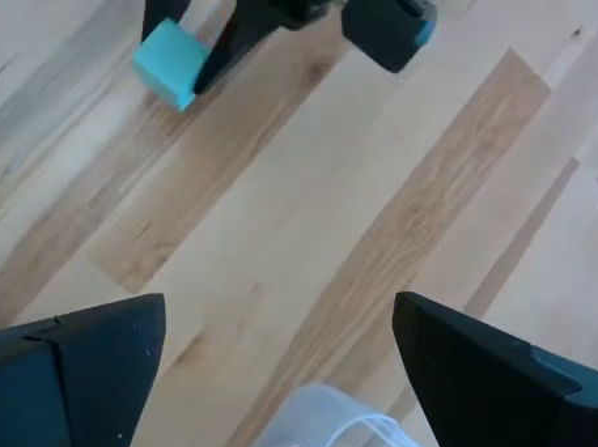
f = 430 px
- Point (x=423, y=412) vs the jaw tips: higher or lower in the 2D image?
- lower
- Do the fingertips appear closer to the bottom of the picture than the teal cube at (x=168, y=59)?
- yes
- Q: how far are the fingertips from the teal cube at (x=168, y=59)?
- 16.5 centimetres
